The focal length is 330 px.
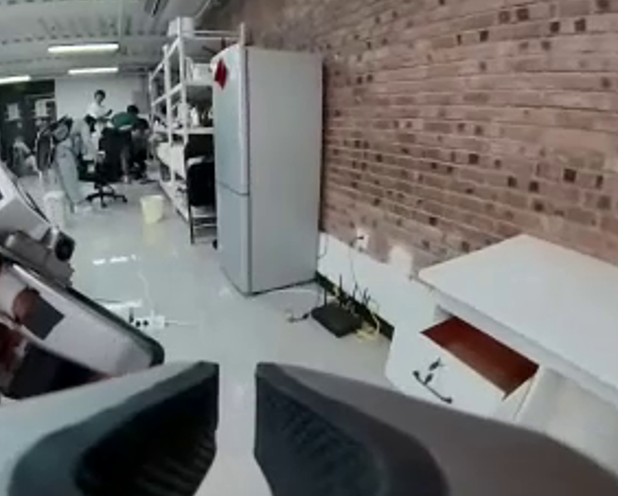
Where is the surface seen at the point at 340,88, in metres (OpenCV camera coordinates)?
(0.220, -0.947, 1.877)

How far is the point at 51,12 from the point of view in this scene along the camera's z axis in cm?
293.7

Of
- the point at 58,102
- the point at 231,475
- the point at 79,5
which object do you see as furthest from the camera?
the point at 58,102

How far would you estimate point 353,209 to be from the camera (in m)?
2.014

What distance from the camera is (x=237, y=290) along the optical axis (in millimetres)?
2208

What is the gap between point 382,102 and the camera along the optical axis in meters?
1.638

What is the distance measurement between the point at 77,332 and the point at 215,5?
4466 mm

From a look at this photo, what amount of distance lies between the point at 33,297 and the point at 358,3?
6.666ft

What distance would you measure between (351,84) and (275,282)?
4.360 feet

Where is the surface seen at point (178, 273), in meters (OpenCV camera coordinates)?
(-0.959, 0.207, 2.339)

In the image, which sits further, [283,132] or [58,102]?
[58,102]

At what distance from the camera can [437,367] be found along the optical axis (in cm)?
74.1

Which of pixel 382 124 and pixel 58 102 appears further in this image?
pixel 58 102

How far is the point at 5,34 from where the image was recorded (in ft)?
9.834

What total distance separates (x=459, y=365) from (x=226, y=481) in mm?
841

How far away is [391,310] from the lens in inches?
71.57

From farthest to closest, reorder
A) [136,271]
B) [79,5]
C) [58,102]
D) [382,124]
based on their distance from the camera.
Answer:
1. [58,102]
2. [79,5]
3. [136,271]
4. [382,124]

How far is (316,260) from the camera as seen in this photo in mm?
2353

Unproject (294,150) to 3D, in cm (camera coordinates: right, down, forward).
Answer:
(-7.5, -58.8, 195.0)

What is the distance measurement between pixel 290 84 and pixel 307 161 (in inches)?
19.08

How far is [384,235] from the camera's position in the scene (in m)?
1.834

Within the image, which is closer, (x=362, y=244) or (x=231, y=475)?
(x=231, y=475)

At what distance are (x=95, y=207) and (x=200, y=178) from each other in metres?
2.057
